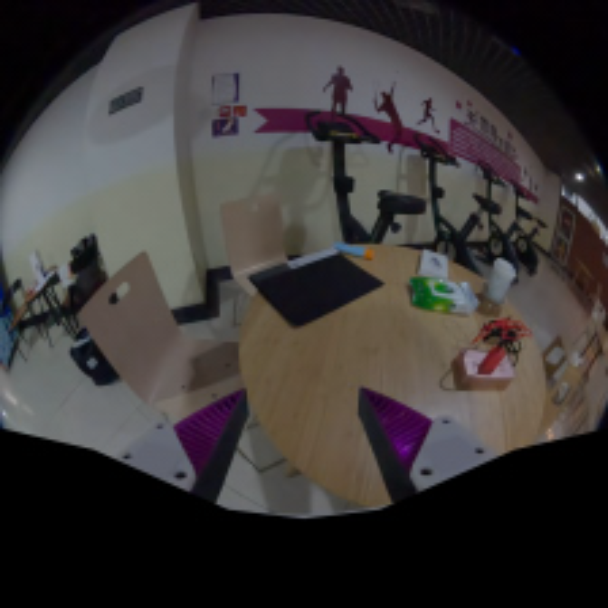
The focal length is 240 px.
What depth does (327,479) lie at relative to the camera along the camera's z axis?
27.7 cm

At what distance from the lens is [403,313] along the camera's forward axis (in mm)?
582

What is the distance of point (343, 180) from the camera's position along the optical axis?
1.469 meters

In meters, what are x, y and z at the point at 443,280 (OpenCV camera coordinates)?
(0.443, -0.070, 0.658)

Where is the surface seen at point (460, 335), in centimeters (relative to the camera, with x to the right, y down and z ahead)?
(40.3, 8.3, 51.4)

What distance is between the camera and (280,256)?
1.644m

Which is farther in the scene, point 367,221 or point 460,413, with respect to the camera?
point 367,221

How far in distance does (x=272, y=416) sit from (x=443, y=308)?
52.0 cm

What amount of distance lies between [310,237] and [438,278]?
1664 millimetres

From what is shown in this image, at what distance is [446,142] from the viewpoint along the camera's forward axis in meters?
1.872

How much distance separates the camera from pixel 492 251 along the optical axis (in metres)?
2.431

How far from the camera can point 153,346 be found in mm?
768

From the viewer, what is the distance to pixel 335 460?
303 millimetres

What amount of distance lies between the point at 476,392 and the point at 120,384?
183.3 centimetres

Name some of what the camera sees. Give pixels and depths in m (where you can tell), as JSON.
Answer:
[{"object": "magenta band", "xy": [405, 134]}, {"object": "light wooden chair", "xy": [128, 321], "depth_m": 0.647}, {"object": "round wooden table", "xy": [354, 381], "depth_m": 0.423}]

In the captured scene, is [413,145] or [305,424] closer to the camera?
[305,424]

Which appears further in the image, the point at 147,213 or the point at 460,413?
the point at 147,213

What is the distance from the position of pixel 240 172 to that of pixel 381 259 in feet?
4.674
